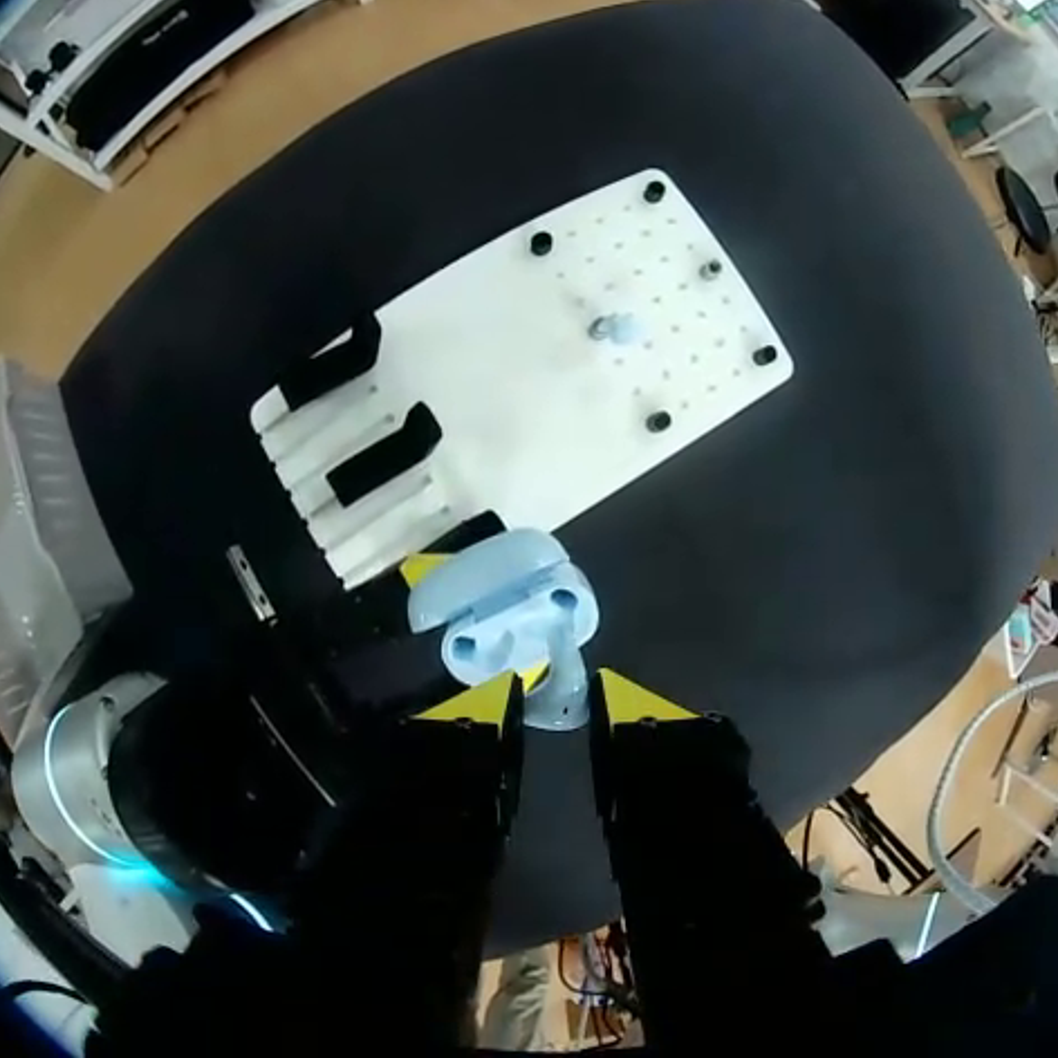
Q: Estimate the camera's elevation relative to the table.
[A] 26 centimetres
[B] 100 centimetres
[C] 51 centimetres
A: A
